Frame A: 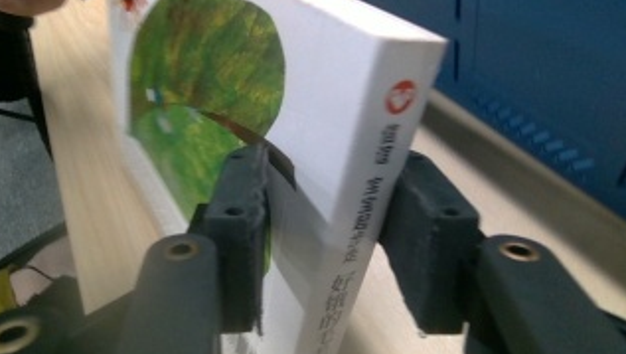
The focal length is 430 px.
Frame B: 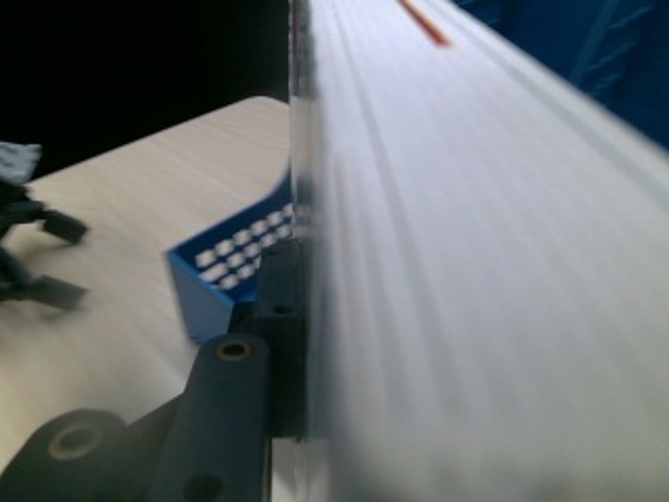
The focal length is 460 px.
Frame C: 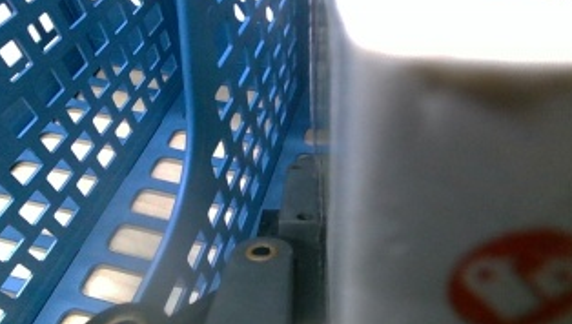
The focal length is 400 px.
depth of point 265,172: 21.6cm
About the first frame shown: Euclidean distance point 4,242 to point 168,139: 149.4cm
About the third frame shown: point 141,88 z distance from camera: 23.6cm
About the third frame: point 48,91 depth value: 17.7cm
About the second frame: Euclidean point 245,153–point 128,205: 16.8cm
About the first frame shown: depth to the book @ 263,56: 9.3cm
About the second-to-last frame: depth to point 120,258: 41.5cm
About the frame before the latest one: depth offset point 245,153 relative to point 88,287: 19.8cm
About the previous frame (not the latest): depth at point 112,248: 42.5cm
